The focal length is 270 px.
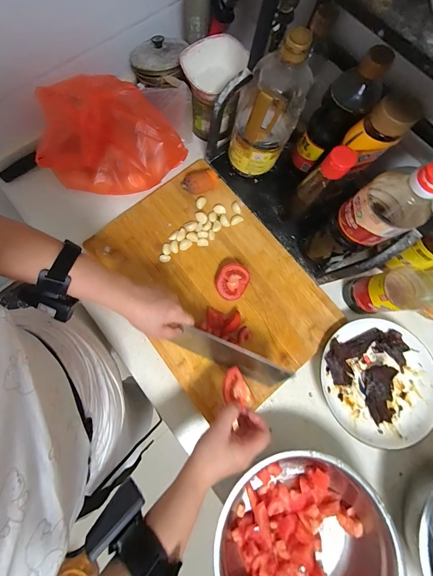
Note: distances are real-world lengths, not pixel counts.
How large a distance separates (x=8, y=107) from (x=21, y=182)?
0.168 meters

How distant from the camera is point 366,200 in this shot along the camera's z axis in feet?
1.119

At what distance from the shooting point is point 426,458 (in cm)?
54.8

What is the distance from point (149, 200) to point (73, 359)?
12.90 inches

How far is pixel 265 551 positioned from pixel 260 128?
2.142 feet

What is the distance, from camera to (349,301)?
0.561 meters

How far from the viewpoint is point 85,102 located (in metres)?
0.425

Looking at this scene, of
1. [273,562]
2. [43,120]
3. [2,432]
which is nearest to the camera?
[2,432]

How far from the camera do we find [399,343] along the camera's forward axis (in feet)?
1.815

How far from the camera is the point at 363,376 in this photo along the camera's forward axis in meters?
0.545

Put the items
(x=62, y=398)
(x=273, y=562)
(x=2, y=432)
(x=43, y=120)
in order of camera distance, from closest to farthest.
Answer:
(x=2, y=432)
(x=62, y=398)
(x=43, y=120)
(x=273, y=562)

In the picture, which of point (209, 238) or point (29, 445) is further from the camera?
point (209, 238)

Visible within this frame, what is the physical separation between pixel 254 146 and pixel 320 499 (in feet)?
1.932

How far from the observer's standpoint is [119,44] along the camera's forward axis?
0.458 m

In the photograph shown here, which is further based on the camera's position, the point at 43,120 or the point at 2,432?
the point at 43,120

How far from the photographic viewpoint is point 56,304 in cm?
35.1

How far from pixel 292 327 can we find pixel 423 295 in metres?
0.199

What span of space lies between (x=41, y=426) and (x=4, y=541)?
71 millimetres

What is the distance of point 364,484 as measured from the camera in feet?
1.512

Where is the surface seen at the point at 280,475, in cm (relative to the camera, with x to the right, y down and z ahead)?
(9.9, 30.0, 51.6)

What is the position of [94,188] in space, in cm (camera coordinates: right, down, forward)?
(-25.2, -20.9, 50.5)

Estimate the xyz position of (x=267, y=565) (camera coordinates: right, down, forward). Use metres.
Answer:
(0.069, 0.398, 0.478)

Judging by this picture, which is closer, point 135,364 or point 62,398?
point 62,398
